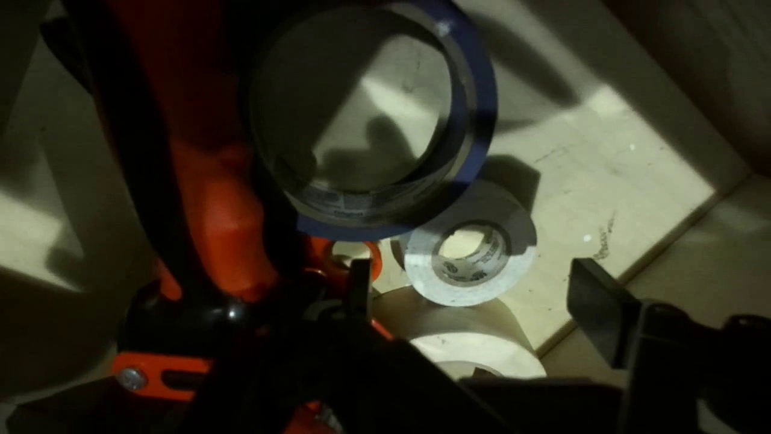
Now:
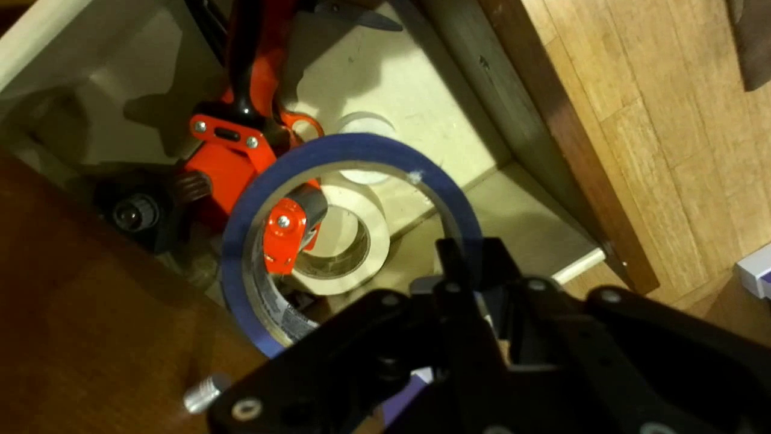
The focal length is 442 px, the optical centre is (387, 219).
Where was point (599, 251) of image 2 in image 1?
out of view
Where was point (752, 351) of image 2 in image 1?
on the gripper
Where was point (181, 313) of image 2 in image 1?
out of view
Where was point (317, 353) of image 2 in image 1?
on the gripper
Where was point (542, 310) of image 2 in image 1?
on the gripper
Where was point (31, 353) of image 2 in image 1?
out of view
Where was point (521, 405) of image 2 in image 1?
on the gripper
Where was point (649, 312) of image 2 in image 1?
on the gripper
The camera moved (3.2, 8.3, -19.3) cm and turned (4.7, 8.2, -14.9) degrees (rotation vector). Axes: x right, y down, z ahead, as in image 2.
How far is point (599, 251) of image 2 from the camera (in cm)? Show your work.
Match in image 1: out of view, so can't triangulate
Depth by eye ≈ 29.0 cm
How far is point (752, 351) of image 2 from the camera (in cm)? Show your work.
Match in image 1: it moves with the camera, so can't triangulate
Depth by eye ≈ 9.8 cm
